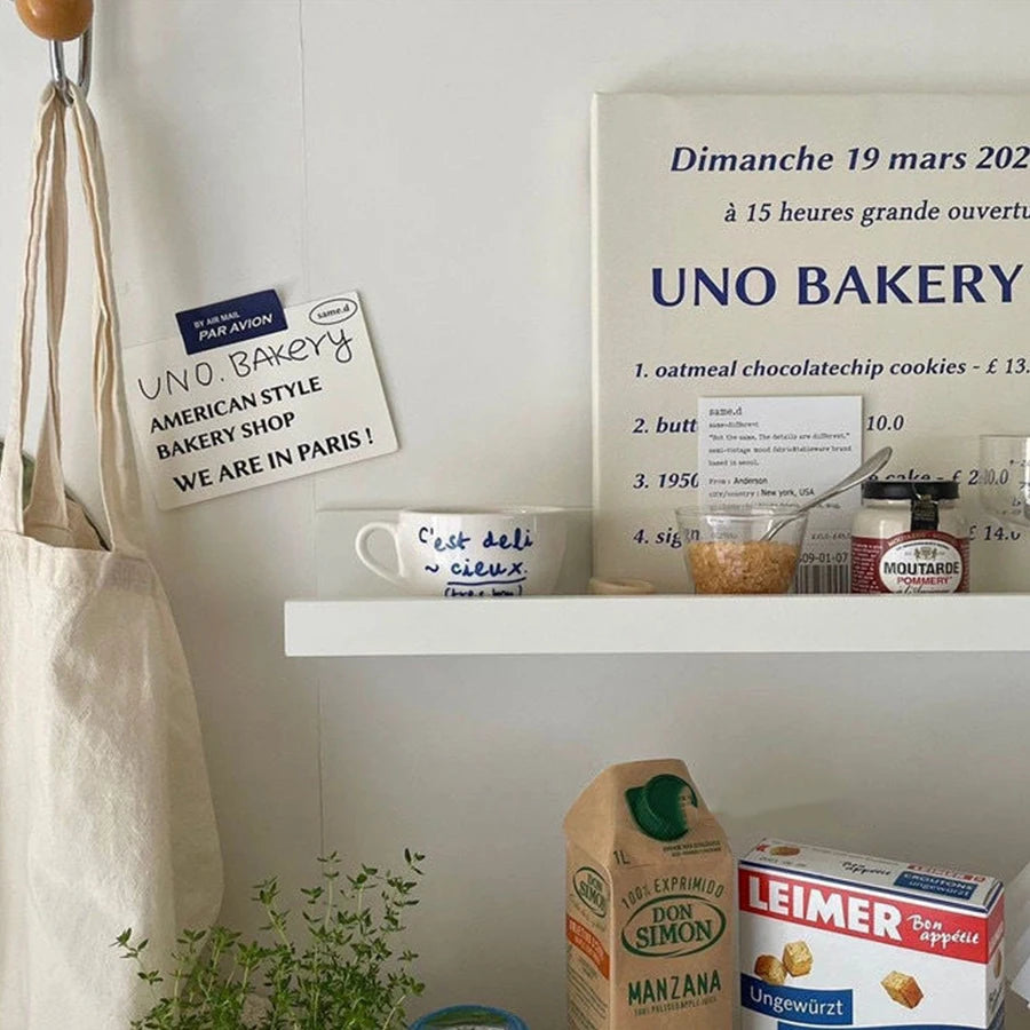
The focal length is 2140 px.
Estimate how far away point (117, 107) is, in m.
1.422
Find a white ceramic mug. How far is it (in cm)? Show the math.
Pixel: (473, 552)
Opposite edges: (356, 549), (564, 549)
Apparent size = 564 - 356 = 208 px
Real size ≈ 13.0 cm
Distance = focal length × real size / apparent size = 2140 × 13.0 / 208 = 133.8 cm
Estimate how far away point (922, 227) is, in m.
1.418
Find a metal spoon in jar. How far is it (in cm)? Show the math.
Pixel: (834, 490)
Opposite edges: (761, 538), (893, 451)
Apparent size = √((893 - 761)² + (538 - 451)²) = 158 px
Real size ≈ 10.2 cm
Distance = focal length × real size / apparent size = 2140 × 10.2 / 158 = 138.2 cm
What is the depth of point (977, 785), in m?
1.454
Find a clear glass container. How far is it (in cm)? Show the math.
Pixel: (739, 548)
Opposite edges: (683, 546), (800, 552)
Apparent size = √((800 - 683)² + (552 - 546)²) = 117 px
Real size ≈ 7.4 cm
Distance = focal length × real size / apparent size = 2140 × 7.4 / 117 = 135.4 cm
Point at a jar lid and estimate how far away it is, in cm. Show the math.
Pixel: (910, 489)
Opposite edges: (862, 489), (957, 489)
Apparent size = 957 - 862 = 95 px
Real size ≈ 6.0 cm
Distance = focal length × real size / apparent size = 2140 × 6.0 / 95 = 135.2 cm
